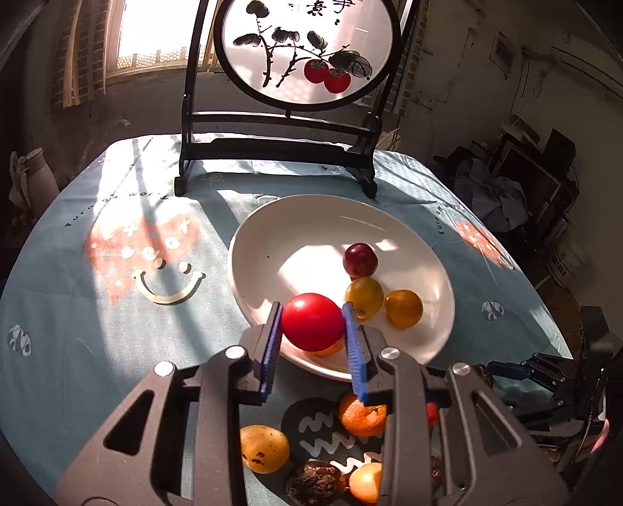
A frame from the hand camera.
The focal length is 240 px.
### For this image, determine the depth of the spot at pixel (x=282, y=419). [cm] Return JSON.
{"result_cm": 15.2}

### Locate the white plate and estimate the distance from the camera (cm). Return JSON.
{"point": [256, 248], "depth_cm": 26.2}

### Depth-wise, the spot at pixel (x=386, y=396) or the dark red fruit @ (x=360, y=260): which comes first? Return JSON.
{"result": "spot at pixel (x=386, y=396)"}

